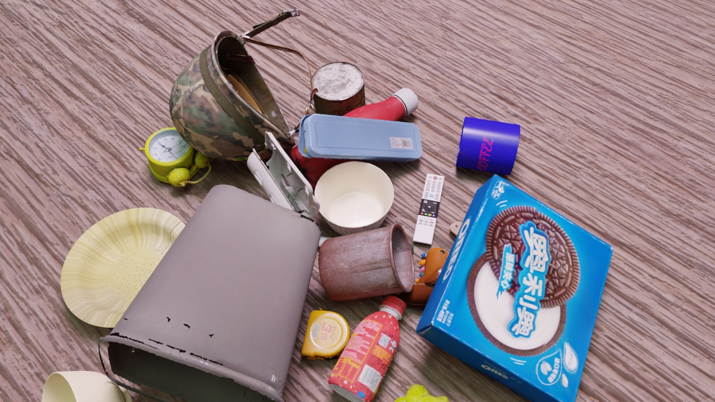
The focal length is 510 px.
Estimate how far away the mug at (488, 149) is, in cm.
81.6
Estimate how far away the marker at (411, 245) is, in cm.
75.3
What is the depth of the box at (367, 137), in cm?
78.3
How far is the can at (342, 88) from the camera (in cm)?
87.5
